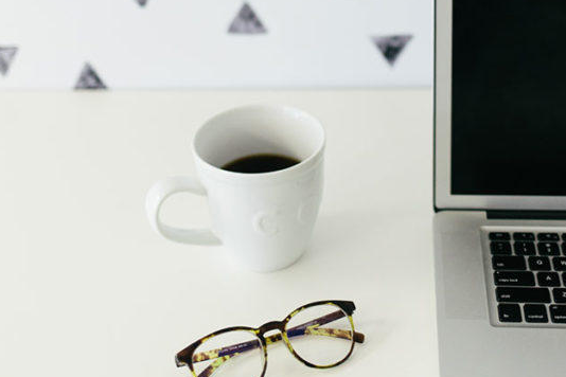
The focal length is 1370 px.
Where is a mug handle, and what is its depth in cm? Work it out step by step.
Position in the image: (177, 231)
Opposite edges: (156, 181), (198, 245)
Size in the image = √((198 - 156)² + (245 - 181)²) = 77 px
True size ≈ 5.8 cm
Distance = focal length × true size / size in the image = 1370 × 5.8 / 77 = 103.2 cm
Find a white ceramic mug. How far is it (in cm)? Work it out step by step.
Position in the image: (252, 198)
Opposite edges: (199, 244), (311, 115)
Size in the image = √((311 - 199)² + (244 - 115)²) = 171 px
True size ≈ 12.9 cm
Distance = focal length × true size / size in the image = 1370 × 12.9 / 171 = 103.4 cm
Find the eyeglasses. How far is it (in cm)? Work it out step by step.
Position in the image: (250, 347)
Opposite edges: (178, 364), (352, 324)
Size in the image = √((352 - 178)² + (364 - 324)²) = 179 px
True size ≈ 12.9 cm
Distance = focal length × true size / size in the image = 1370 × 12.9 / 179 = 98.7 cm
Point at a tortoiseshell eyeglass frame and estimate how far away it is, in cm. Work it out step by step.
Position in the image: (267, 338)
Opposite edges: (176, 363), (352, 320)
Size in the image = √((352 - 176)² + (363 - 320)²) = 181 px
True size ≈ 13.1 cm
Distance = focal length × true size / size in the image = 1370 × 13.1 / 181 = 99.2 cm
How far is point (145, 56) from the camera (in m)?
1.347
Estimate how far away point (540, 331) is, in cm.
97.4
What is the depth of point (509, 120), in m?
1.078
